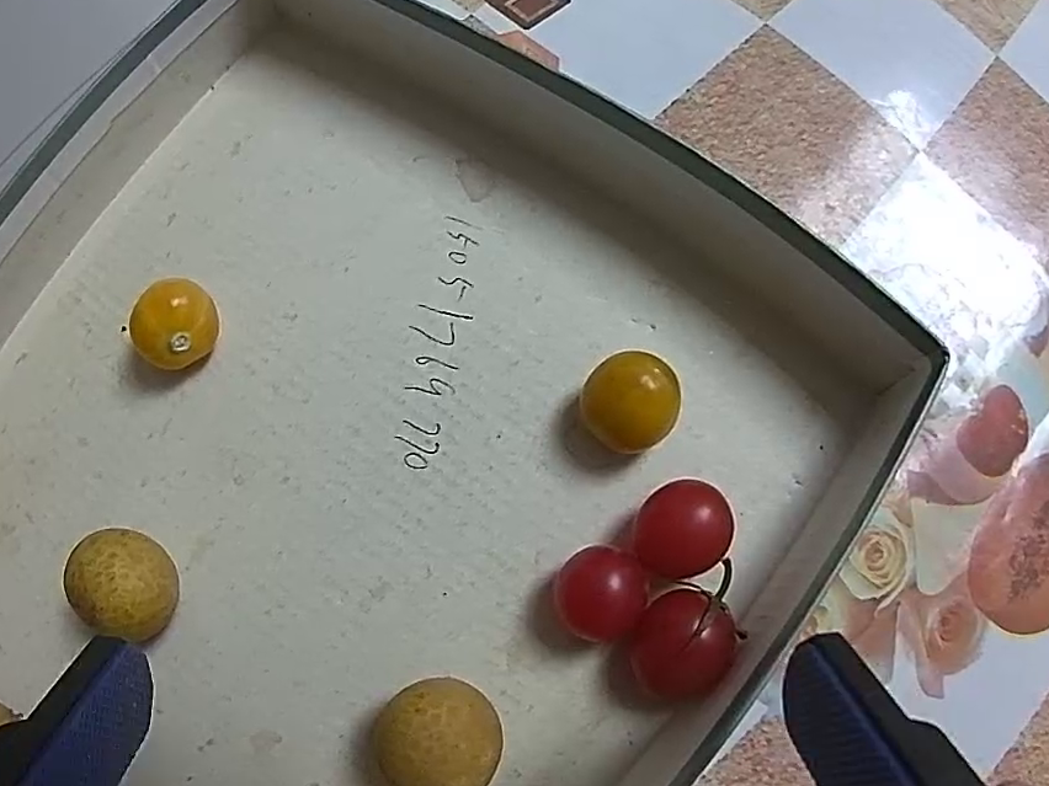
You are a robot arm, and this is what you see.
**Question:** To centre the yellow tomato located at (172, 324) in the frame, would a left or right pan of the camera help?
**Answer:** left

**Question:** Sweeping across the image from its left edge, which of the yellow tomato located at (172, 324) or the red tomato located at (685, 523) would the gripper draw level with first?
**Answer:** the yellow tomato

